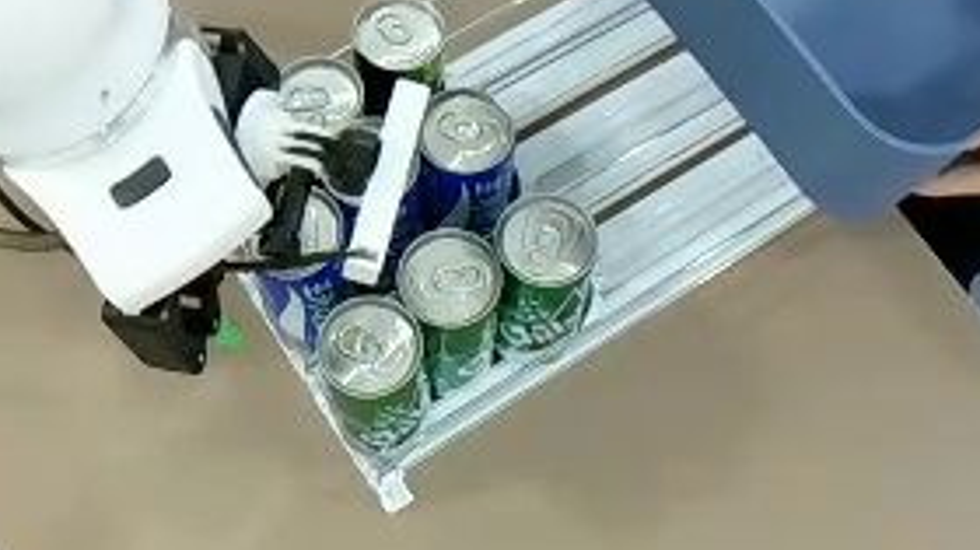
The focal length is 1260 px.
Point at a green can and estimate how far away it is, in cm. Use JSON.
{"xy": [369, 341], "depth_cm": 60.7}
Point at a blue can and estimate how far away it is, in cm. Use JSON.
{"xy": [470, 180], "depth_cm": 64.8}
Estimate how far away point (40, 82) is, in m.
0.364
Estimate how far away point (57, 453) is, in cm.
73.1
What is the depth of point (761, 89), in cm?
55.4
